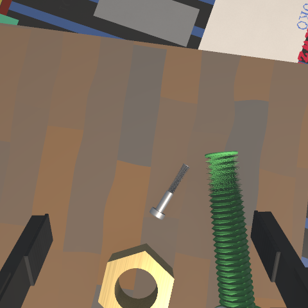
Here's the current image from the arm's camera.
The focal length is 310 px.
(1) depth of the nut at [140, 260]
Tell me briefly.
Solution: The camera is 6.9 inches from the nut at [140, 260].
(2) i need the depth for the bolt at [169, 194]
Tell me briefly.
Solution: It's 7.5 inches away.
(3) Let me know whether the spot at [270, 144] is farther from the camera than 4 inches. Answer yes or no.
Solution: Yes.
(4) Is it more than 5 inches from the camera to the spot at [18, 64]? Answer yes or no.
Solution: Yes.
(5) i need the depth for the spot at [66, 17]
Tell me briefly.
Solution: 8.2 inches, roughly.
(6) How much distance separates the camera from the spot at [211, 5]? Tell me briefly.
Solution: It's roughly 8.2 inches from the lens.
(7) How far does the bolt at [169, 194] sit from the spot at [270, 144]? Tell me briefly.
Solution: It's about 2.8 inches.
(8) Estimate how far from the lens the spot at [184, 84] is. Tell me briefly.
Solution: 8.0 inches from the camera.
